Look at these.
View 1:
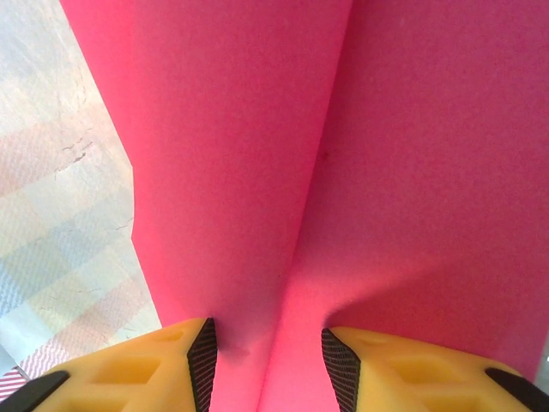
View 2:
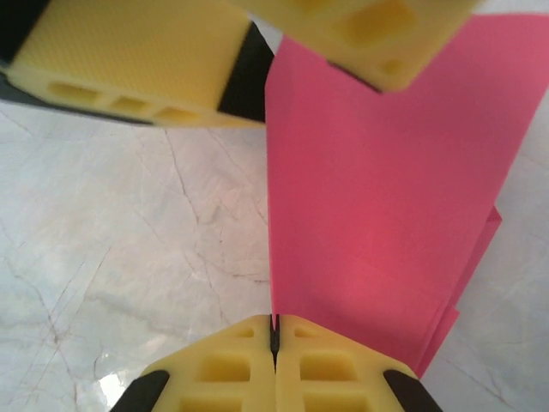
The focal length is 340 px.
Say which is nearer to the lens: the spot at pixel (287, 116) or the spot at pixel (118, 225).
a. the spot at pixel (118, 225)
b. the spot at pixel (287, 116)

b. the spot at pixel (287, 116)

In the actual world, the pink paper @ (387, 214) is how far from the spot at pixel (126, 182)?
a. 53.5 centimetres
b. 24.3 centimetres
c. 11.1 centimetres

c. 11.1 centimetres

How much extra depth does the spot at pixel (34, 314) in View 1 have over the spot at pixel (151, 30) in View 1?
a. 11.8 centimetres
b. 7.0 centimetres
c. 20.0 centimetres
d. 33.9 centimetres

c. 20.0 centimetres

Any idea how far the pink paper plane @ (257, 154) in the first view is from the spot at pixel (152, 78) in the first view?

2.7 centimetres

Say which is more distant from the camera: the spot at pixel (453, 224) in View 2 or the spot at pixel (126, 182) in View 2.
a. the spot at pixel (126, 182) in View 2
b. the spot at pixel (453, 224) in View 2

a. the spot at pixel (126, 182) in View 2

